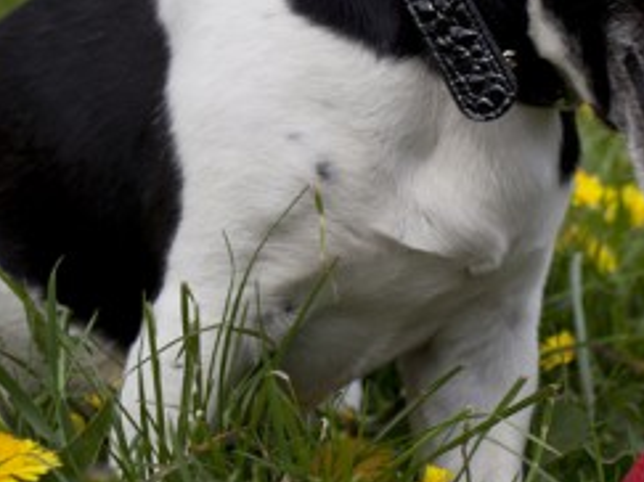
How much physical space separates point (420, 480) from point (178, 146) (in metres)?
0.52

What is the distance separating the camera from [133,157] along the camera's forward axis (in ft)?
7.87

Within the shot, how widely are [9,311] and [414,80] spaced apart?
0.77 meters

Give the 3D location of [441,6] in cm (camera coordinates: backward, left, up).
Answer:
(-218, -14, 27)

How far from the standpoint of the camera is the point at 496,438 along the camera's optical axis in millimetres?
2433

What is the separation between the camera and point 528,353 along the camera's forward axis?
2.53 metres

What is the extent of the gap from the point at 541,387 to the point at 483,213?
0.43 metres

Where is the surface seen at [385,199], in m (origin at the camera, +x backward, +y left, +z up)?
(-2.26, -0.08, 0.05)

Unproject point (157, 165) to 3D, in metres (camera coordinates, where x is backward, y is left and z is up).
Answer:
(-2.35, 0.20, 0.09)

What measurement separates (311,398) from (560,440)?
343 mm

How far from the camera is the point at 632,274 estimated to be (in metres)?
2.92

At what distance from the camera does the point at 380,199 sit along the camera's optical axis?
2259 millimetres

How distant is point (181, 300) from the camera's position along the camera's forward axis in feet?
7.29

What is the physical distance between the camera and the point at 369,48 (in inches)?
87.7

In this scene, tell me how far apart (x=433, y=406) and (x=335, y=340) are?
25 cm

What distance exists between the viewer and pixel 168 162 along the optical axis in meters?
2.33

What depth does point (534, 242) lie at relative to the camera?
237cm

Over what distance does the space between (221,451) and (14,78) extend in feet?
2.32
